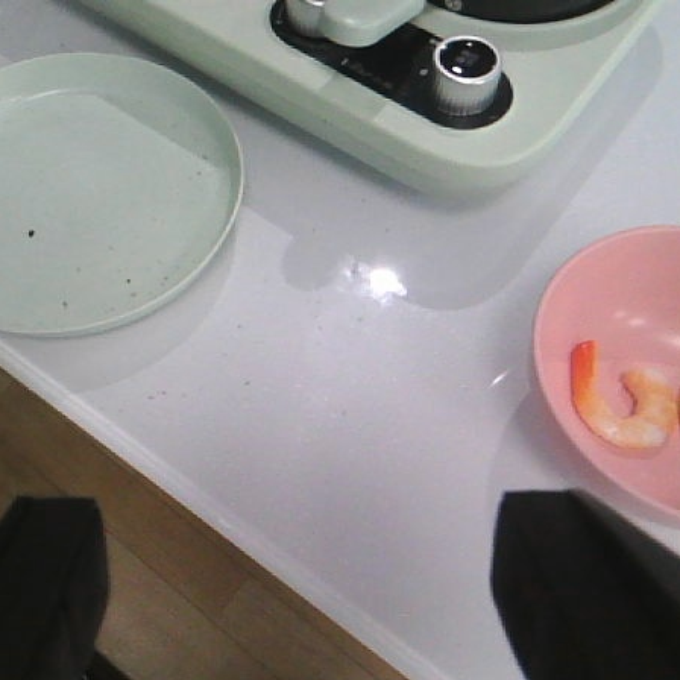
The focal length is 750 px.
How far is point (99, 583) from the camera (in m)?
0.104
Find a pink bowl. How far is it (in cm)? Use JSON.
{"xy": [671, 299], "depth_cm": 34.4}
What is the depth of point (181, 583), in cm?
106.3
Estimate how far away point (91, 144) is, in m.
0.419
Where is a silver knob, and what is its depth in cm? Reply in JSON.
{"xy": [465, 59], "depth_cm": 34.4}
